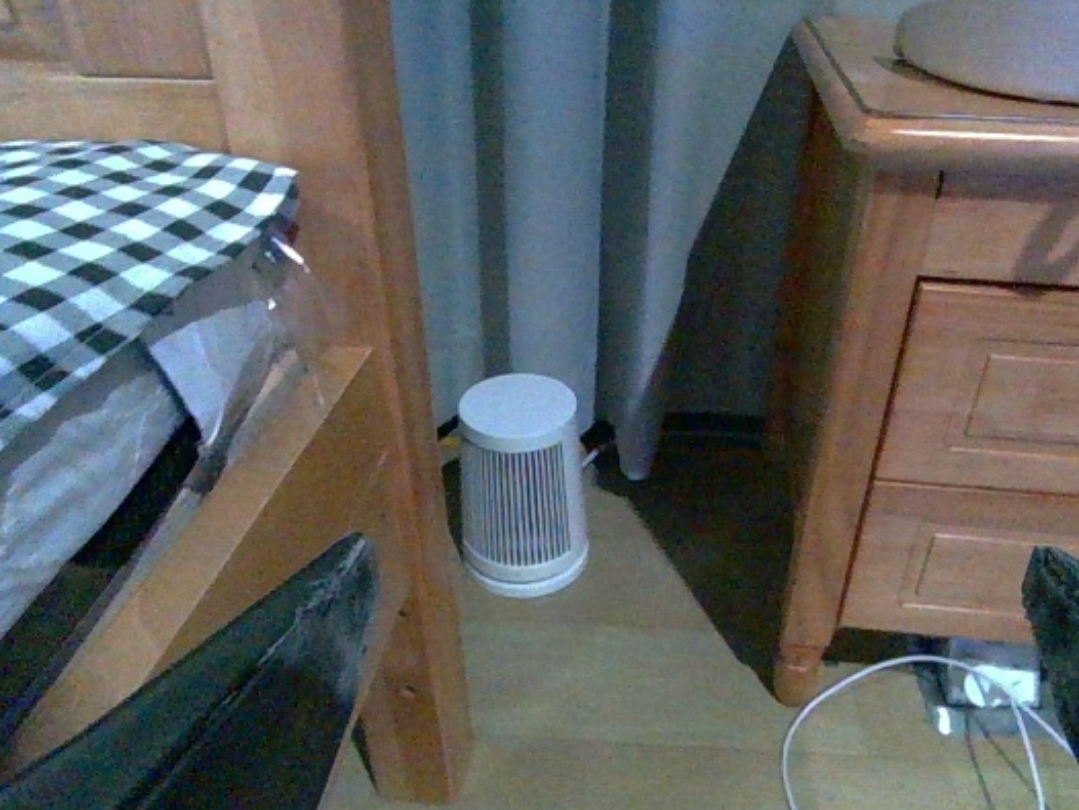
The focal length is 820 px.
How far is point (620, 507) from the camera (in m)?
0.942
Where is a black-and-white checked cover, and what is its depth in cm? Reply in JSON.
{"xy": [95, 234], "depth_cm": 25.9}
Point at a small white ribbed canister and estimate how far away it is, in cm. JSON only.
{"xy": [522, 482], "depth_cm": 76.7}
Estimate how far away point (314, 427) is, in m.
0.324
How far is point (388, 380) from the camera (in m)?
0.412
